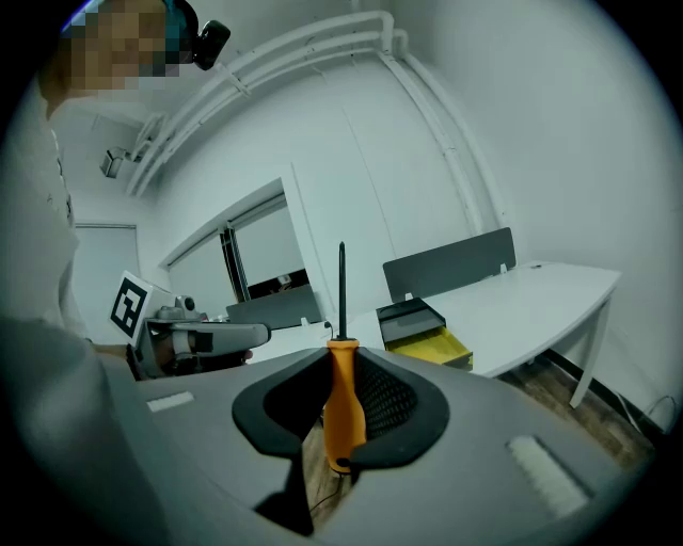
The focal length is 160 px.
Please verify whether the lens is less than 4 centimeters from the orange-handled screwdriver at (343, 403). Write 1 for yes and 0 for no.
0
Tell me the distance from the viewpoint to the spot at pixel (364, 315). Measure in cm. Digits only.
88.5
From where this photo was taken, how far away is the spot at pixel (307, 157) in cm? Digits only.
98.0
Give the 3D distance separating the orange-handled screwdriver at (343, 403) and the spot at pixel (307, 157). Measure in cm. Digits only.
127.2
Estimate, in the real 3D scene, the distance from the spot at pixel (425, 262) to the spot at pixel (302, 342). Measure in cm. Digits only.
75.3
Find the depth of the spot at pixel (462, 231). Measure in cm. Digits only.
85.2
How far does the spot at pixel (396, 125) lie from the point of view of this shot in cm? Digits only.
85.4
